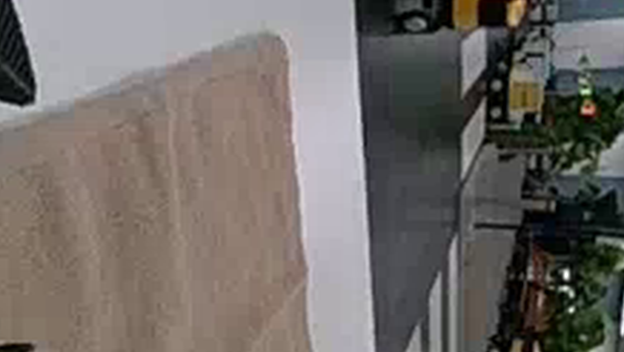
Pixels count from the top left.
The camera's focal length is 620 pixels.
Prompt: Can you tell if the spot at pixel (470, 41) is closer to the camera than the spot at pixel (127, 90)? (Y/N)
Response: N

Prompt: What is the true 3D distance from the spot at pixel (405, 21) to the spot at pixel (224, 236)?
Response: roughly 3782 mm

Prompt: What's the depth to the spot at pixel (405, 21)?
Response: roughly 3994 mm

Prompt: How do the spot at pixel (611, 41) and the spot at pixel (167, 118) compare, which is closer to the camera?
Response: the spot at pixel (167, 118)

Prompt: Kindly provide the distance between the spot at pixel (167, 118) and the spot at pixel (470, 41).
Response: roughly 7173 mm

